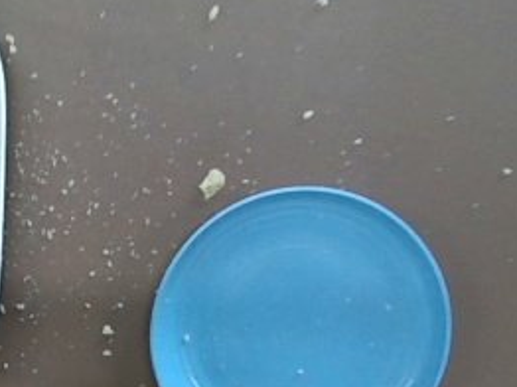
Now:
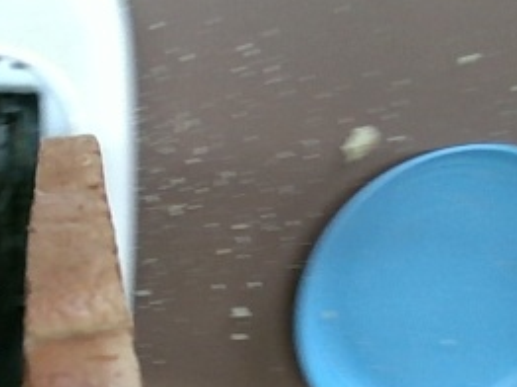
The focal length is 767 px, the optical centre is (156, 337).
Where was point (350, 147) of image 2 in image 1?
[205, 186]
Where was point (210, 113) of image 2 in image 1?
[80, 151]
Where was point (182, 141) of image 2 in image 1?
[56, 174]
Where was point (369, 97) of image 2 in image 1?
[222, 144]
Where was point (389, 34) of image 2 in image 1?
[236, 91]
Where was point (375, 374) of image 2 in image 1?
out of view
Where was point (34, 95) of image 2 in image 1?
out of view
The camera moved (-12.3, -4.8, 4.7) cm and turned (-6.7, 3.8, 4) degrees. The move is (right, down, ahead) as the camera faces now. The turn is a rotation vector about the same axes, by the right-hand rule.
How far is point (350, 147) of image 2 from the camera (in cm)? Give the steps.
In image 1: (205, 186)
Lens distortion: small
Without the rotation = (205, 186) rotated by (6.7, -3.8, -4) degrees = (141, 89)
Parallax in x = 141 - 350 = -209 px
Pixels from centre = 141 - 156 = -15 px
Depth = (focal length × move right - pixels from centre × move ahead) / parallax = (767 × (-12.3) - (-15) × 4.7) / (-209) = (-9434.1 - (-70.5)) / (-209) = -9363.6 / (-209) = 44.8 cm
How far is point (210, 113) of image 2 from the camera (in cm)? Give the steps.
In image 1: (80, 151)
Lens distortion: small
Without the rotation = (80, 151) rotated by (6.7, -3.8, -4) degrees = (8, 58)
Parallax in x = 8 - 210 = -202 px
Pixels from centre = 8 - 156 = -148 px
Depth = (focal length × move right - pixels from centre × move ahead) / parallax = (767 × (-12.3) - (-148) × 4.7) / (-202) = (-9434.1 - (-695.6)) / (-202) = -8738.5 / (-202) = 43.3 cm
